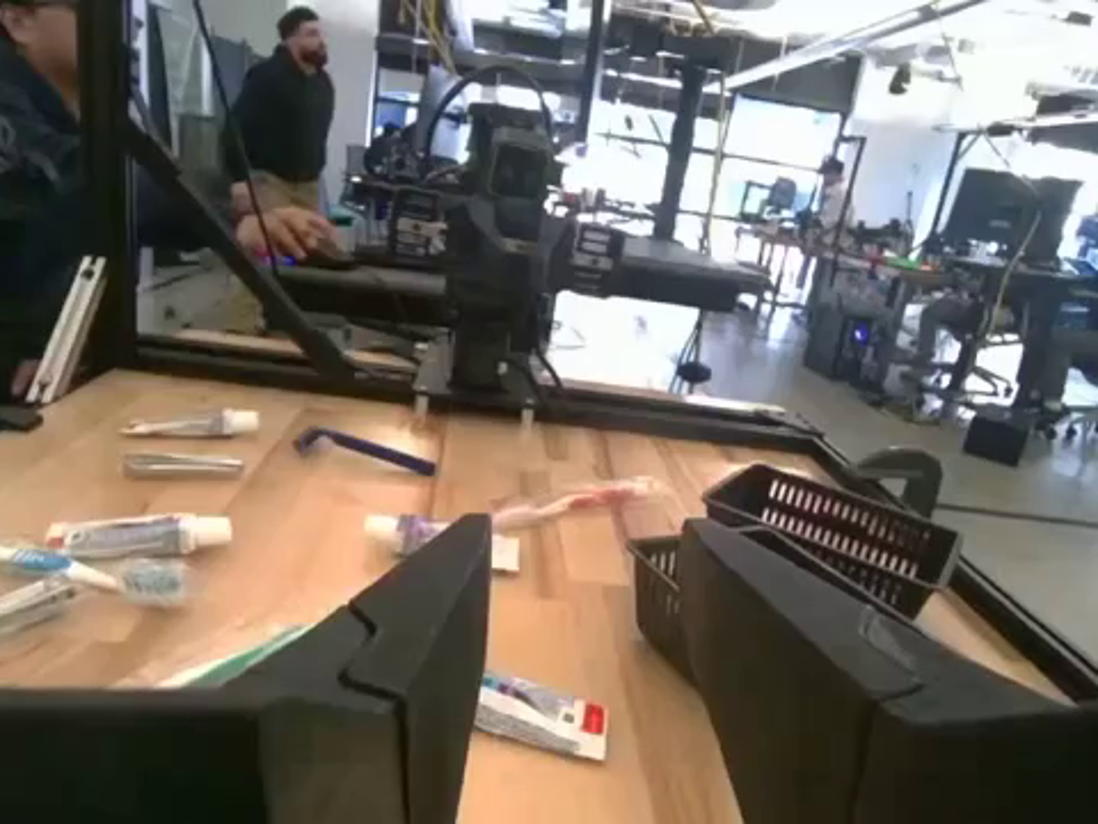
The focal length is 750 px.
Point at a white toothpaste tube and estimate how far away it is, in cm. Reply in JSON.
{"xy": [158, 536], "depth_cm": 43.0}
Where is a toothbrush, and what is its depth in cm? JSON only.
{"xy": [149, 582], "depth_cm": 38.5}
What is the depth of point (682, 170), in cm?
152.6
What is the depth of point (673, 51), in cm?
134.5
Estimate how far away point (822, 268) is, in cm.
444.4
